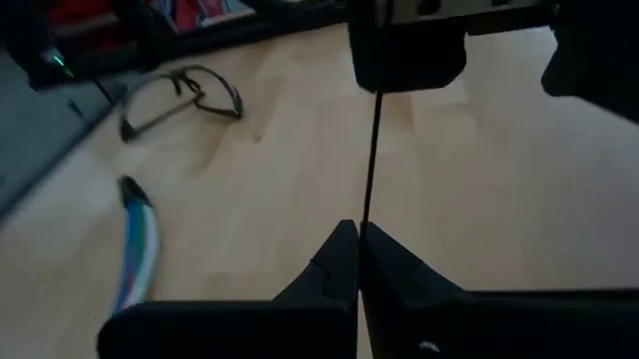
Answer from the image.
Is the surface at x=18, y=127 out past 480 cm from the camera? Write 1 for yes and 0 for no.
0
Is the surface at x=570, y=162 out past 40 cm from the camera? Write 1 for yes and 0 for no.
0
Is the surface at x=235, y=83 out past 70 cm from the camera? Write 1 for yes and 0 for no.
0
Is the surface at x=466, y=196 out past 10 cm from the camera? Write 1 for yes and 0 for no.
1
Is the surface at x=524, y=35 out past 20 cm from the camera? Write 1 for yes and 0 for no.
1
